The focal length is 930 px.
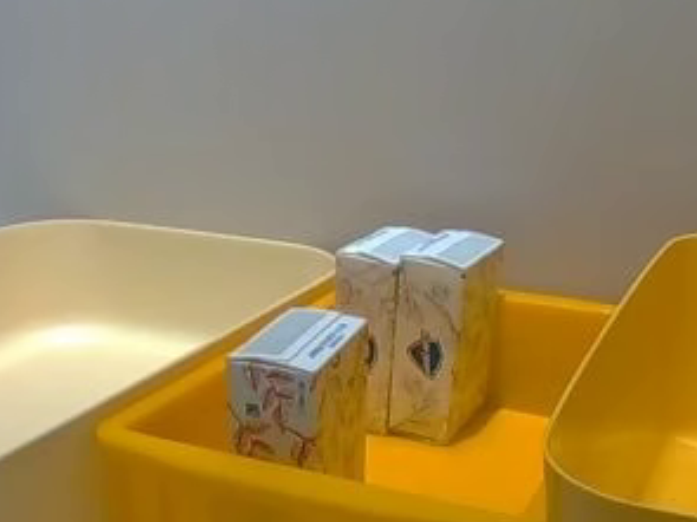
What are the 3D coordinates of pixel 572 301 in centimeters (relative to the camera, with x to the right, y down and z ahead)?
(12.4, 2.2, 50.4)

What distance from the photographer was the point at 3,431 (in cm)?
52.3

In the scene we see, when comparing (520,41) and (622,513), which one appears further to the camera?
(520,41)

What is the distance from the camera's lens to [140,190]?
0.641 m

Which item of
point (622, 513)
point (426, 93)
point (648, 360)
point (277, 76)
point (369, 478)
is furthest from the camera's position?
point (277, 76)

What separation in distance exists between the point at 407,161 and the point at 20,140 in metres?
0.288

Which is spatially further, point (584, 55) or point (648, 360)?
point (584, 55)

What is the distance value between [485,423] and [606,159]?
15.8 cm

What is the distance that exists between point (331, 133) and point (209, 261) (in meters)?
0.123

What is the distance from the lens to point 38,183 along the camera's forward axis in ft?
2.225

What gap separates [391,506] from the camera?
0.297m

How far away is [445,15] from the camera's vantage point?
51.5 centimetres

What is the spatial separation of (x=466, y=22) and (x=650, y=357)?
0.207 meters

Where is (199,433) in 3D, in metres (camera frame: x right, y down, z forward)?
(-0.063, 0.075, 0.403)

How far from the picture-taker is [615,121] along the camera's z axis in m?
0.485

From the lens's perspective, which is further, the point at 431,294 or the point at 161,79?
the point at 161,79

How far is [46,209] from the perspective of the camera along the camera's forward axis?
68.2 centimetres

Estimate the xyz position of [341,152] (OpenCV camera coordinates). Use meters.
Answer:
(-0.003, -0.063, 0.565)

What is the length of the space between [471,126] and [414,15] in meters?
0.066

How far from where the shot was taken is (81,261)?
2.161ft

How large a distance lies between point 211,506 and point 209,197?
31.4cm

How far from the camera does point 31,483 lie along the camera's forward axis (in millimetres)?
334

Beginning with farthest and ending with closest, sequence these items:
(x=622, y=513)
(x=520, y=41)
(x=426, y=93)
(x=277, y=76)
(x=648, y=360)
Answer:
1. (x=277, y=76)
2. (x=426, y=93)
3. (x=520, y=41)
4. (x=648, y=360)
5. (x=622, y=513)
